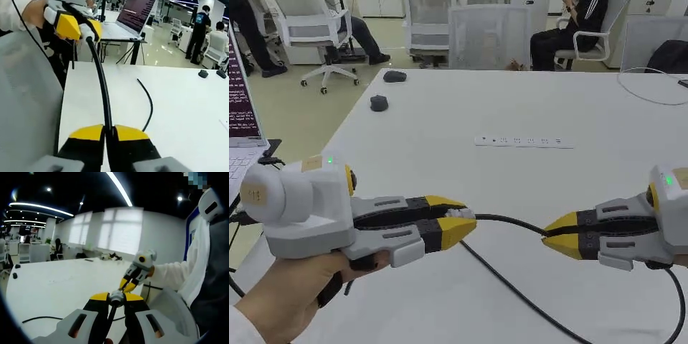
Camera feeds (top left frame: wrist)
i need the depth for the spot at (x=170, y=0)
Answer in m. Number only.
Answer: 4.531
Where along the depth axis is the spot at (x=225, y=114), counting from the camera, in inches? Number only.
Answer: 18.7
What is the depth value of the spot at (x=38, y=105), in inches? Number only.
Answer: 12.3
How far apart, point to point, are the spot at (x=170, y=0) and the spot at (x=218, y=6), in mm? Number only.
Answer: 2253
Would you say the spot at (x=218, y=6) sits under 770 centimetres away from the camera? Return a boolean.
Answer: True
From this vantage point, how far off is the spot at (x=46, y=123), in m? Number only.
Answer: 0.323
